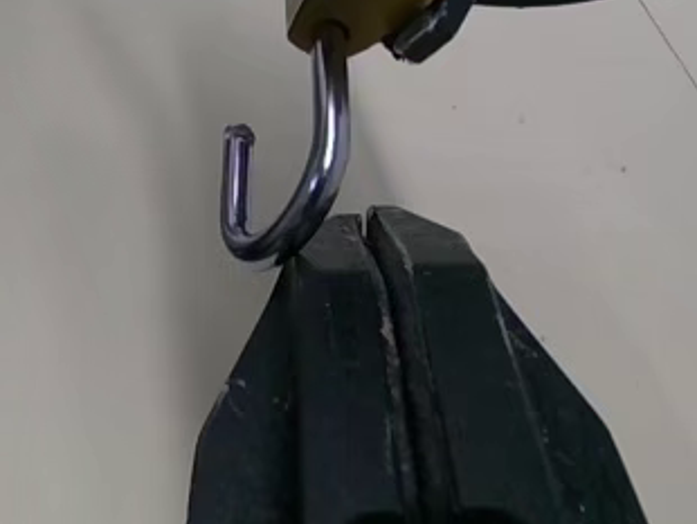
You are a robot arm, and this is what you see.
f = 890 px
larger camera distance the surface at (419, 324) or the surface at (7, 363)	the surface at (7, 363)
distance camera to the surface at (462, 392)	6.7 centimetres
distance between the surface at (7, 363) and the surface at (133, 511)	5.0 centimetres
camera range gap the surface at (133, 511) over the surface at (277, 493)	15.4 centimetres
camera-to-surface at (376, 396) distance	6.8 centimetres
